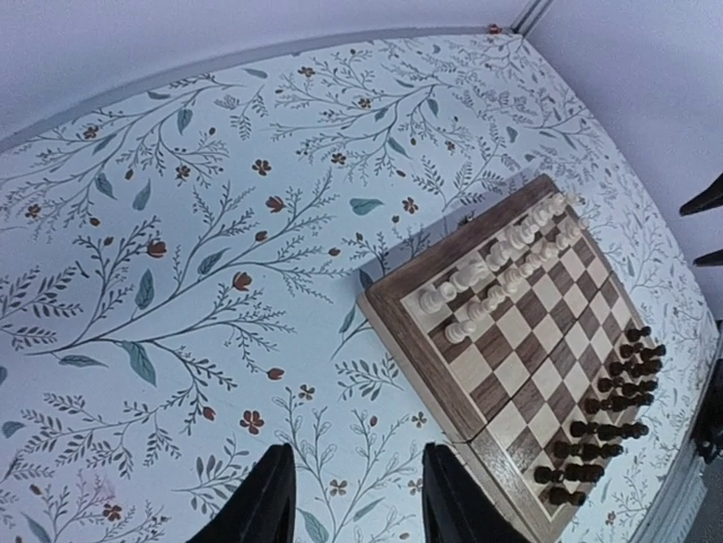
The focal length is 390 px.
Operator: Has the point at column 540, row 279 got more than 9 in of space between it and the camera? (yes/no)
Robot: yes
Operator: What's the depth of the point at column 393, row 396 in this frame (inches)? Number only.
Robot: 11.4
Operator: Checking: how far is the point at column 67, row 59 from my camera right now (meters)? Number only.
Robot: 0.255
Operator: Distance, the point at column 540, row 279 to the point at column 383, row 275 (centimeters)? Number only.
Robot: 15.7
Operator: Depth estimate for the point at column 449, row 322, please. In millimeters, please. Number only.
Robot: 298
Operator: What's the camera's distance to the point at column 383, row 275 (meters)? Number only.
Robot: 0.325
